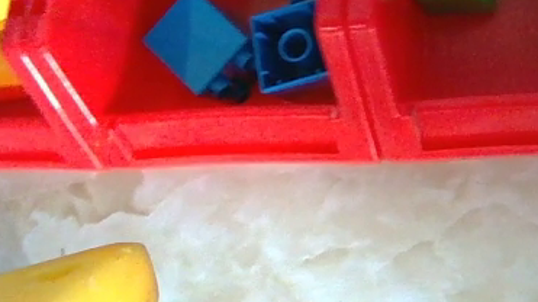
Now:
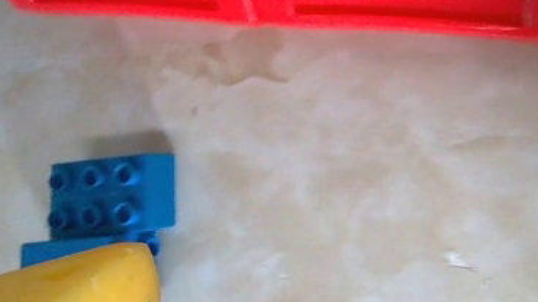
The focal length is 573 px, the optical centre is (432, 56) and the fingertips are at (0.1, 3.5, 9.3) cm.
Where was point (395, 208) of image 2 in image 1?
out of view
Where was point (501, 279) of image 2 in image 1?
out of view
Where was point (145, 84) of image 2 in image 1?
[16, 229]
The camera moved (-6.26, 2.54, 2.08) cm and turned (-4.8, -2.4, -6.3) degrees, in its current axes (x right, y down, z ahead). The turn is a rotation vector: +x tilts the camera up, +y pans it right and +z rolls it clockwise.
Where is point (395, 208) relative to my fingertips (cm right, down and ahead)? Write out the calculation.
Match in image 1: out of view, so can't triangulate
Depth: about 23.4 cm
Right of the camera = (x - centre x) * depth / focal length = (395 - 432) * 23.4 / 573 = -1.5 cm
Down from the camera = (y - centre y) * depth / focal length = (208 - 56) * 23.4 / 573 = 6.2 cm
From the fingertips = (right, down, depth) - fingertips = (-1.5, 6.2, 23.4) - (0.1, 3.5, 9.3) = (-1.6, 2.7, 14.1) cm
Between the fingers? no
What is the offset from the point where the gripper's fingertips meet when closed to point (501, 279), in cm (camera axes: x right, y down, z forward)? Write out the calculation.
Match in image 1: out of view, so can't triangulate
Depth: about 22.1 cm
Right of the camera = (x - centre x) * depth / focal length = (501 - 432) * 22.1 / 573 = 2.7 cm
Down from the camera = (y - centre y) * depth / focal length = (279 - 56) * 22.1 / 573 = 8.6 cm
From the fingertips = (right, down, depth) - fingertips = (2.7, 8.6, 22.1) - (0.1, 3.5, 9.3) = (2.6, 5.1, 12.8) cm
Between the fingers? no
